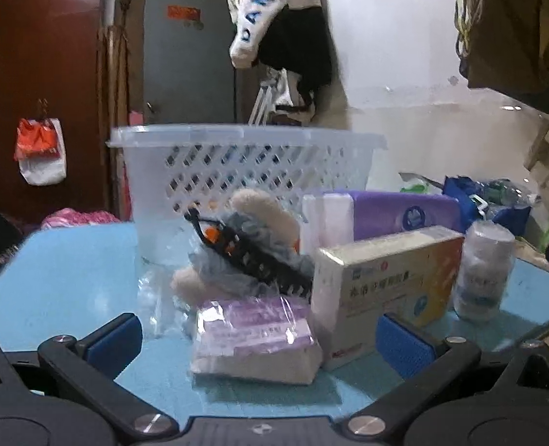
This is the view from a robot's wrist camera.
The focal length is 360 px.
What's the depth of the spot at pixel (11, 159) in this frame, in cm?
Around 197.7cm
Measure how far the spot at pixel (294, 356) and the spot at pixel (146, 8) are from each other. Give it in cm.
Around 293.1cm
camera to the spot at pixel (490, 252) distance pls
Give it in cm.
Around 23.3cm
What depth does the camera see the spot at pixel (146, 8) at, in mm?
Around 2330mm
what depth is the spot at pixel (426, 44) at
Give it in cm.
Around 101.3cm
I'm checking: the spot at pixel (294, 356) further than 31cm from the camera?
No
